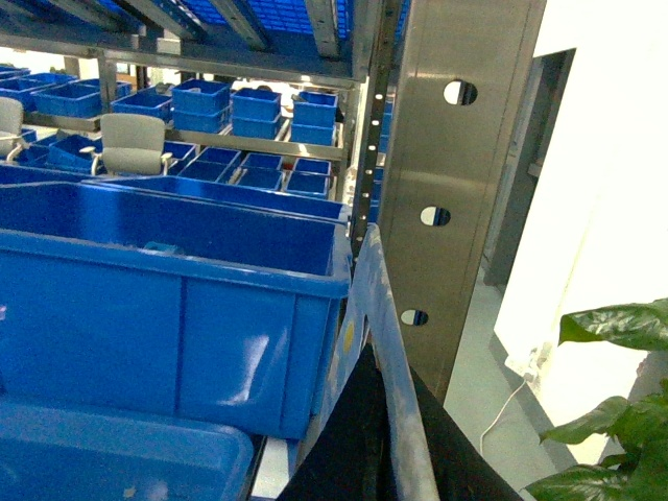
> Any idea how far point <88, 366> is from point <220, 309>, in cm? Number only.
14.1
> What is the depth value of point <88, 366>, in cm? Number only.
38.3
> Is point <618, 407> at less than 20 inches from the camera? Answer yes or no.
no
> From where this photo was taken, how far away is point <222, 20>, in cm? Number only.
82.1
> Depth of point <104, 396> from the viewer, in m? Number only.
0.391
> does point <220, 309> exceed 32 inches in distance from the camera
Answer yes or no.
no
